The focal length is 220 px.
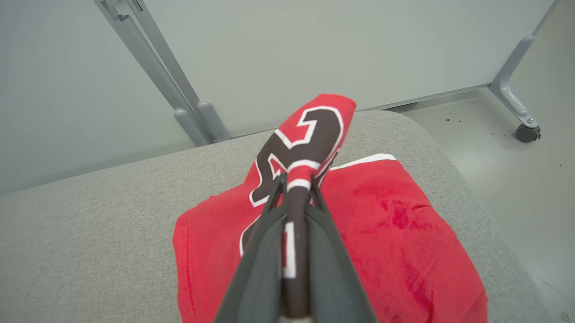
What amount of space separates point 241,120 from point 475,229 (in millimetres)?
612

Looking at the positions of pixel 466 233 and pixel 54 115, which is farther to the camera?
pixel 54 115

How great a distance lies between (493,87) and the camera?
2.367 ft

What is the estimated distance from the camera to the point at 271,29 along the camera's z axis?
484mm

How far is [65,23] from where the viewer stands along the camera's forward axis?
395 millimetres

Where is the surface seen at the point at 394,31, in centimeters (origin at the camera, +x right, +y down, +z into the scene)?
(26.2, -31.7, 53.3)

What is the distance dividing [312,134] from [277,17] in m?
0.47

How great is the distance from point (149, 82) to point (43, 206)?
35.0cm

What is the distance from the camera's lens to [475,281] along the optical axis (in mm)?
173

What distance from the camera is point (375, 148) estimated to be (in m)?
0.29

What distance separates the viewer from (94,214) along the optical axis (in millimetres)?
273

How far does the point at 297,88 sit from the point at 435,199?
1.568 feet

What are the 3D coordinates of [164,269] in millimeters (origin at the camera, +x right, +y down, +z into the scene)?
(-126, 113, 225)

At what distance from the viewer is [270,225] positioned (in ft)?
0.24

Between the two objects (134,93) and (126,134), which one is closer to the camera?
(134,93)

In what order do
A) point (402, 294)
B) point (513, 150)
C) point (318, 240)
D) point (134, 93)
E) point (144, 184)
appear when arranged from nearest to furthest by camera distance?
point (318, 240) → point (402, 294) → point (144, 184) → point (134, 93) → point (513, 150)

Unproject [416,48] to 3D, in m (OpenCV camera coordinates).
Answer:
(0.343, -0.300, 0.580)

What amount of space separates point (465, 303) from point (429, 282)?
0.03m

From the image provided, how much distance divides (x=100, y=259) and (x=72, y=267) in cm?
3.3

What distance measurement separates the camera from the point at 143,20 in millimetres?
426

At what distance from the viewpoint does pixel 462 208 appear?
9.27 inches

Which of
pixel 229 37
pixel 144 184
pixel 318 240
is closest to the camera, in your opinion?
pixel 318 240

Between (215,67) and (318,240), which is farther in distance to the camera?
(215,67)
